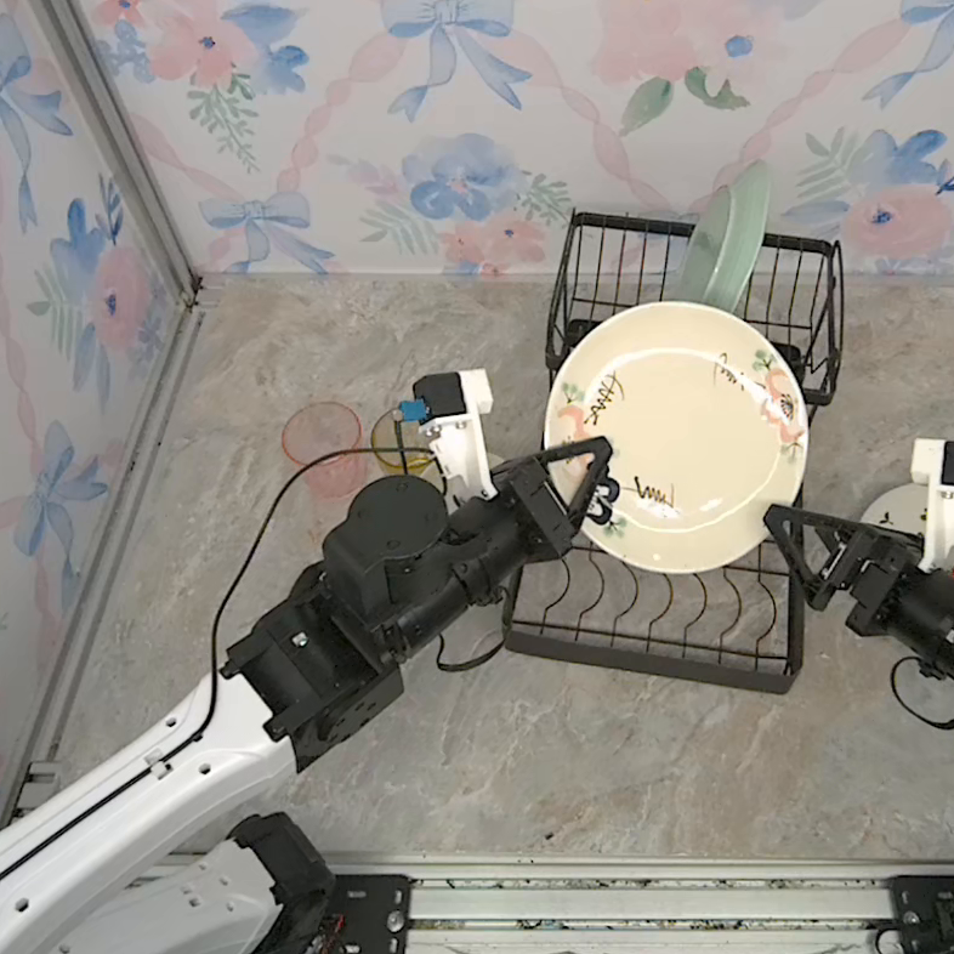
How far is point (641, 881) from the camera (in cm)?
78.6
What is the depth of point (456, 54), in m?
1.015
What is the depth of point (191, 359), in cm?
116.8
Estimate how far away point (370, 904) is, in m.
0.761
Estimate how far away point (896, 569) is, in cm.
58.4
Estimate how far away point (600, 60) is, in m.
1.024
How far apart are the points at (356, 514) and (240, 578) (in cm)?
13.2
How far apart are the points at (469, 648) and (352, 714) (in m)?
0.393
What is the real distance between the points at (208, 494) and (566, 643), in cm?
44.3
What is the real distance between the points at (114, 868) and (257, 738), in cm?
8.5
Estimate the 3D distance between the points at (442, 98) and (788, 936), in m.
0.908
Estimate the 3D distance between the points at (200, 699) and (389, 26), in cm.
74.5
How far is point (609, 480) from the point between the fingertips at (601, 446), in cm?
2.6
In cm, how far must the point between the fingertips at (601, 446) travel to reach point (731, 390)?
10.7
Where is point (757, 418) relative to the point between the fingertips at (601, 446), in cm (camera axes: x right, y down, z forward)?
11.9, -2.0, 1.1
